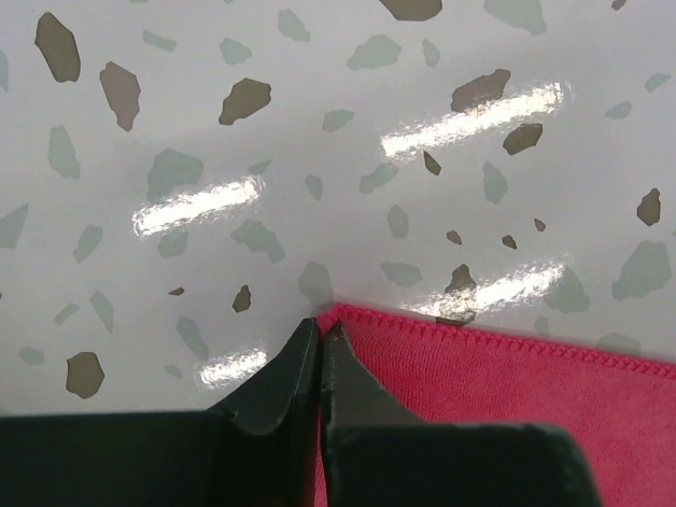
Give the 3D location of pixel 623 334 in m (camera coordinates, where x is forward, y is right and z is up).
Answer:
(0.152, 0.106, -0.030)

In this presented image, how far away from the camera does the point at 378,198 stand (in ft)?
0.469

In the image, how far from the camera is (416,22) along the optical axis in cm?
13.3

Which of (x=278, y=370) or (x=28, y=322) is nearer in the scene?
(x=278, y=370)

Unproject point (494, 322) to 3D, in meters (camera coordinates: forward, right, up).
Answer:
(0.151, 0.057, -0.025)

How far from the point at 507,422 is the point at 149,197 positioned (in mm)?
139

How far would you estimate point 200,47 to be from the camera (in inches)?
5.30

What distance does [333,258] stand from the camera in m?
0.147

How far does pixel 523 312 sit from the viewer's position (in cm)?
15.0

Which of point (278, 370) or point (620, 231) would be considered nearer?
point (278, 370)

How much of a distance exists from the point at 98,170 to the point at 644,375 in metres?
0.209

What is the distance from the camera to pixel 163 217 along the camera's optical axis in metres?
0.145

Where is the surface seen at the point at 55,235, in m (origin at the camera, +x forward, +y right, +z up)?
(0.147, -0.098, 0.006)

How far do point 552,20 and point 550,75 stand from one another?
0.017 metres

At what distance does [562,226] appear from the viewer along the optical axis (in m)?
0.144

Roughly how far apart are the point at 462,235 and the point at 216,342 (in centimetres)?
9.6

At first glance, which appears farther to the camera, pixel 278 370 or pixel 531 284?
pixel 531 284

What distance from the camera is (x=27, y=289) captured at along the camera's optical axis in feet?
0.493

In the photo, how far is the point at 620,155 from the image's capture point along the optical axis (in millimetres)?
139

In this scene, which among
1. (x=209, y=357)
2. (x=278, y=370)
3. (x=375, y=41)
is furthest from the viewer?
(x=209, y=357)

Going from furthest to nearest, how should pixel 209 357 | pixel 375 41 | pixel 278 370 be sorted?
pixel 209 357, pixel 375 41, pixel 278 370

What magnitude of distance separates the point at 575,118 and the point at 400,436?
0.141m

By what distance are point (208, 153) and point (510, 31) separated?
0.347 ft
